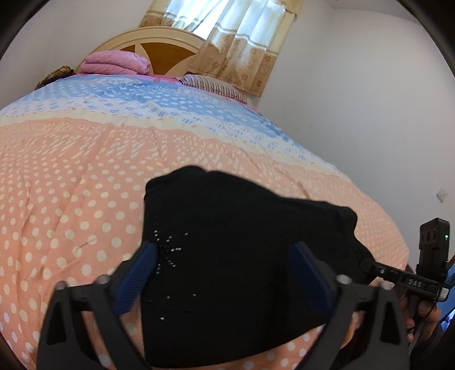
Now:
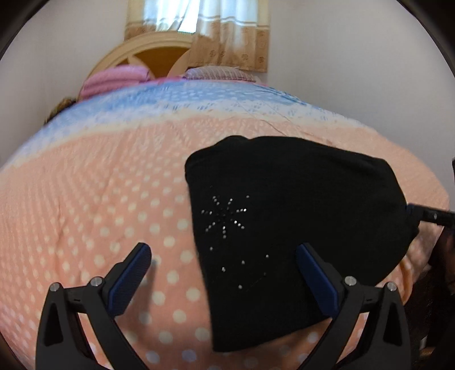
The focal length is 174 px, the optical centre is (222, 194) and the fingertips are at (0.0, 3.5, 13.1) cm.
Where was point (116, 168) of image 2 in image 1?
[91, 164]
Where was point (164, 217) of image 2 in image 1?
[126, 233]
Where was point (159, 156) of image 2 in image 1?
[134, 164]
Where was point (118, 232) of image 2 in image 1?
[82, 237]
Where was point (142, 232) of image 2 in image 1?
[104, 243]
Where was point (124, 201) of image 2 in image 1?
[92, 205]
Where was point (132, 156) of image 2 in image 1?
[108, 156]
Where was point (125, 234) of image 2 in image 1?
[88, 241]
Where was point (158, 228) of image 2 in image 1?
[119, 243]
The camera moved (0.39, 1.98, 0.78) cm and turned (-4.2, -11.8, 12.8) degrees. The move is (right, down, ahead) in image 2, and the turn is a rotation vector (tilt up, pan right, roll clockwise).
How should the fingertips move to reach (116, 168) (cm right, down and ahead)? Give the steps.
In image 1: (91, 164)
Lens distortion: too large to triangulate
Depth ≈ 21.9 cm
Right of the camera ≈ -15.5 cm
Down from the camera ≈ -3.8 cm
Offset = (right, down, depth) - fingertips = (-15.5, -3.8, 21.9) - (0.0, 3.5, 13.1) = (-15.5, -7.3, 8.8) cm
Would the fingertips close on that exact spot? no
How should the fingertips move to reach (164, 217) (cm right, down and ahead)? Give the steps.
In image 1: (126, 233)
Lens distortion: too large to triangulate
Depth ≈ 15.3 cm
Right of the camera ≈ -5.3 cm
Down from the camera ≈ 2.1 cm
Offset = (right, down, depth) - fingertips = (-5.3, 2.1, 15.3) - (0.0, 3.5, 13.1) = (-5.3, -1.4, 2.2) cm
Would the fingertips close on that exact spot? no
